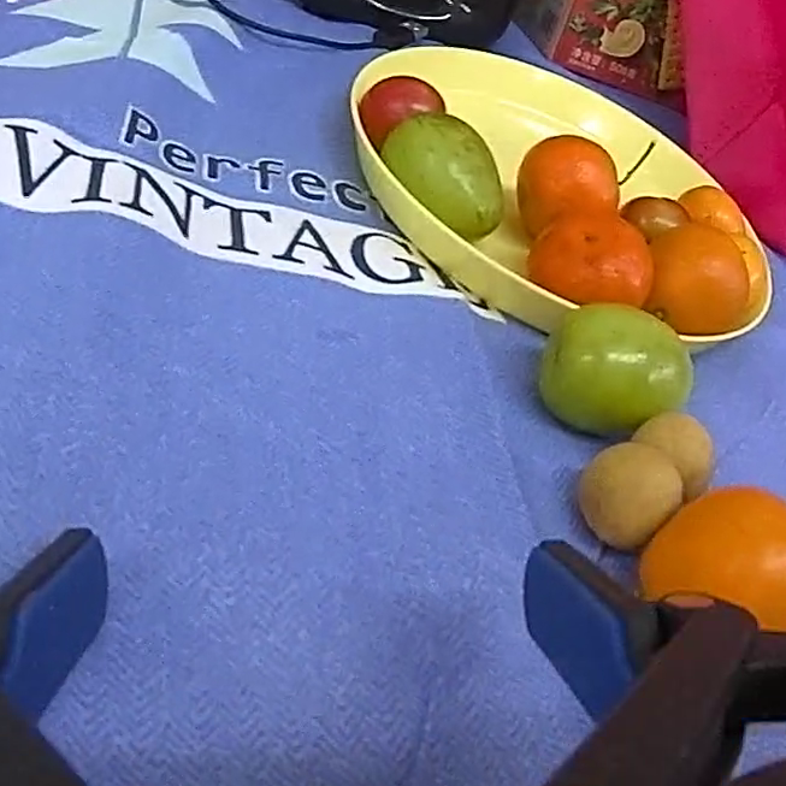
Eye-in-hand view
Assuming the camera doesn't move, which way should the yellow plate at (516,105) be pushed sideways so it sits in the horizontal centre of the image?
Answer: left
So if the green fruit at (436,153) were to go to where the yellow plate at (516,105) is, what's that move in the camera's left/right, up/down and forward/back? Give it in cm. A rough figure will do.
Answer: 5 right, 5 up, 12 forward
